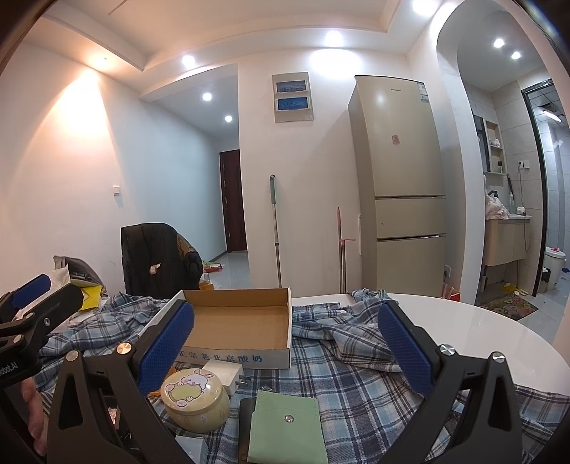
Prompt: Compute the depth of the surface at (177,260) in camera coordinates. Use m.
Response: 1.44

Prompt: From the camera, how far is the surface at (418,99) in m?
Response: 1.03

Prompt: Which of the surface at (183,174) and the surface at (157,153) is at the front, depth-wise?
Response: surface at (157,153)

